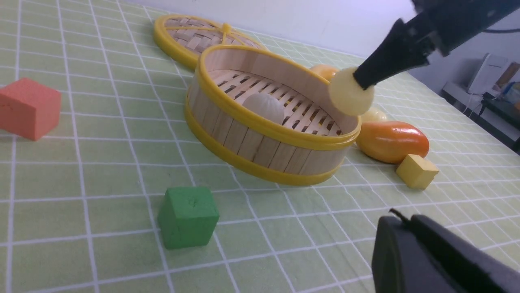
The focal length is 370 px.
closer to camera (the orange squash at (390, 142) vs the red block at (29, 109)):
The red block
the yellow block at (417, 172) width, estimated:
4.8 centimeters
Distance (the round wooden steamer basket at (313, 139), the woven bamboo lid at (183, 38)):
31.2 centimeters
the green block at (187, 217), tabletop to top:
3.4 centimeters
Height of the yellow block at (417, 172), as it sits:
3.6 centimeters
